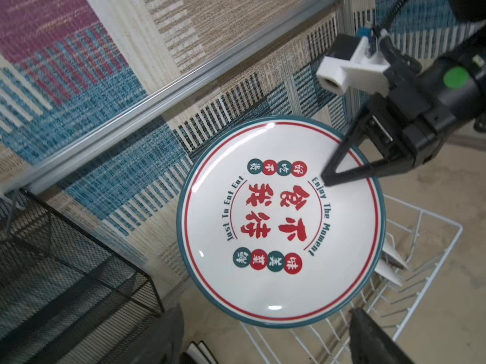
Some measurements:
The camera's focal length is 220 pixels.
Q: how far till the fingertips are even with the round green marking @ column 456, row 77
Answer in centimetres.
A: 12.5 cm
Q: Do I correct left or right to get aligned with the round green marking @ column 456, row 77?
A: right
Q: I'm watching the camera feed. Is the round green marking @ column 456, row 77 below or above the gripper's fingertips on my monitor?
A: above
